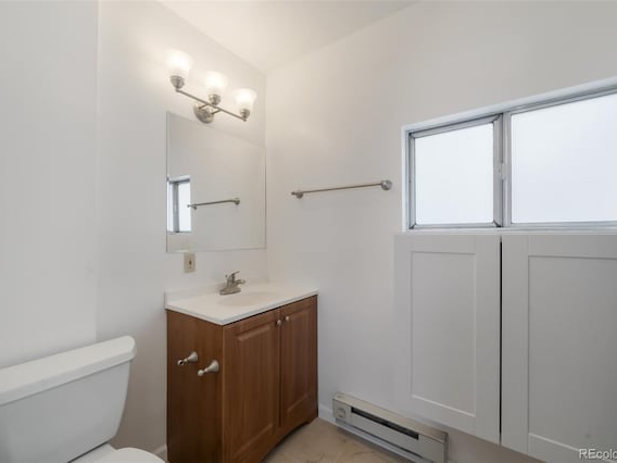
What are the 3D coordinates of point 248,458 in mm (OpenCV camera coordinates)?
(-298, 1111, 1328)

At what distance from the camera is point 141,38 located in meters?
1.38

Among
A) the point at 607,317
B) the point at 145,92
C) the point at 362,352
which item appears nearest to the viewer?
the point at 607,317

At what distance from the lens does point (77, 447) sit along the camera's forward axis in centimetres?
96

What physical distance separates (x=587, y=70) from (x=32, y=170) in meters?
2.23

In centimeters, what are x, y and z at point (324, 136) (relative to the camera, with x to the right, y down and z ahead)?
(10, -63, 182)

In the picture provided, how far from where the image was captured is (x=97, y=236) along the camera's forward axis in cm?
120

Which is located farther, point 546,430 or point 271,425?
point 271,425

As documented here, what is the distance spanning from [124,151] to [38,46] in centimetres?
45

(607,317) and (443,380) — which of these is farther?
(443,380)

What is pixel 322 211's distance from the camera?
1.83 meters

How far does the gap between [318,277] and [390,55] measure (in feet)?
4.62

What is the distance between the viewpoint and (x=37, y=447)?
0.86 metres

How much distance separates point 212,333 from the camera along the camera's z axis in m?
1.25

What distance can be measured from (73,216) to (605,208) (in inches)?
89.4

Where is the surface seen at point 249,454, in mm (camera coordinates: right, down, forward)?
(-293, 1099, 1333)

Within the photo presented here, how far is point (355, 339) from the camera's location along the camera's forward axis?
169 centimetres

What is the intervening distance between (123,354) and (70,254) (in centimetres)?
47

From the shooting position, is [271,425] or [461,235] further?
[271,425]

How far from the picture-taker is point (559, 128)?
129 cm

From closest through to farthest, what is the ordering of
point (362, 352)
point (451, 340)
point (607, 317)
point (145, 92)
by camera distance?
point (607, 317) → point (451, 340) → point (145, 92) → point (362, 352)

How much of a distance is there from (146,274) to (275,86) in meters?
1.61

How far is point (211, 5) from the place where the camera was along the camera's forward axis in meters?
1.48
